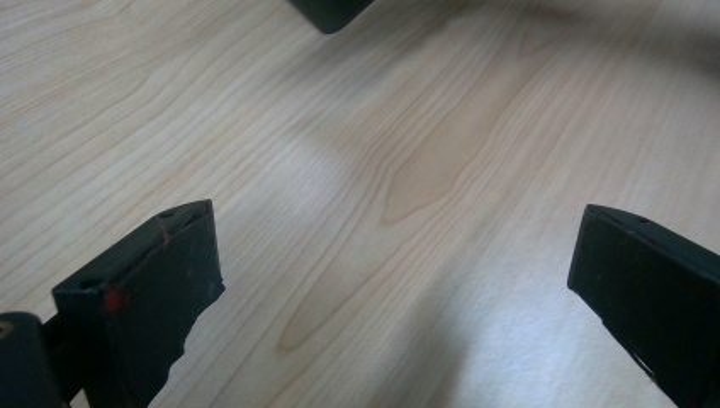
pixel (495, 140) observed depth: 7 inches
pixel (612, 284) to pixel (542, 43) straight line: 7 inches
camera range to pixel (678, 170): 7 inches
